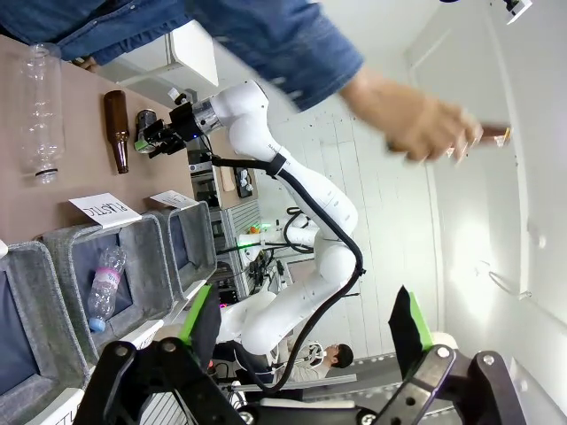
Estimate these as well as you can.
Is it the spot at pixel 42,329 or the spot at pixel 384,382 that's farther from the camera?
The spot at pixel 384,382.
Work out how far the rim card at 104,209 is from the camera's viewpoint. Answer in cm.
52.5 centimeters.
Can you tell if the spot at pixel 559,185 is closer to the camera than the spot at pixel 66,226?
No.
